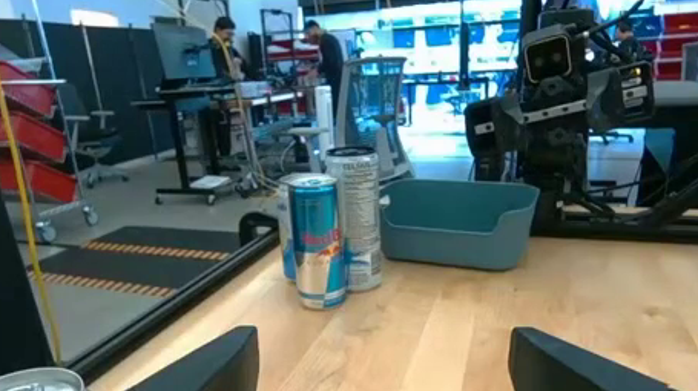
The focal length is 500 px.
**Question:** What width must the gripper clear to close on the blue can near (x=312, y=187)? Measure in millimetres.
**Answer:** 55 millimetres

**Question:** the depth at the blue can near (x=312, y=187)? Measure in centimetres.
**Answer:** 52.5 centimetres

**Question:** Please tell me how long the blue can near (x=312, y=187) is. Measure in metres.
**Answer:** 0.152 metres

